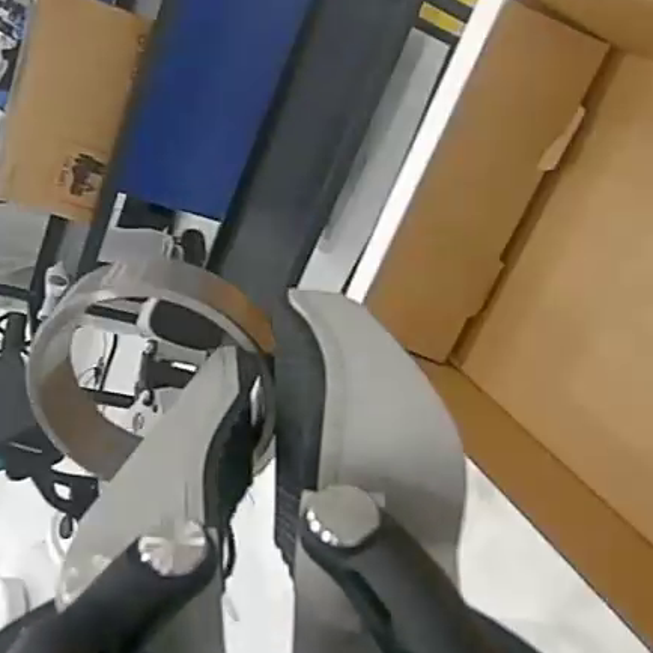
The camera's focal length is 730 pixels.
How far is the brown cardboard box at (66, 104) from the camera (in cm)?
105.1
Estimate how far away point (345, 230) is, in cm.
181.8
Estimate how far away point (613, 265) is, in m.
0.376
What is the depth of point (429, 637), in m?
0.075
